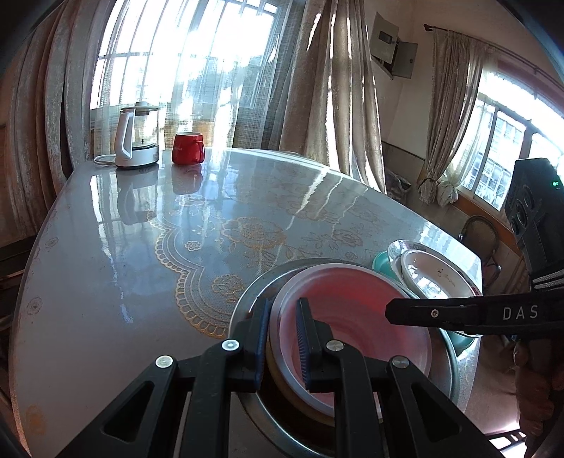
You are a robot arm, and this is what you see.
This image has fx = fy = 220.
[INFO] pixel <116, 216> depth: 10.2 inches
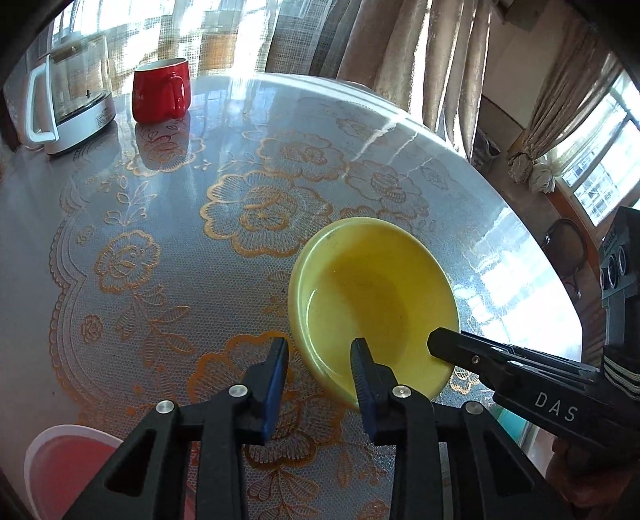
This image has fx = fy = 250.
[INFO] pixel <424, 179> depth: 12.7 inches
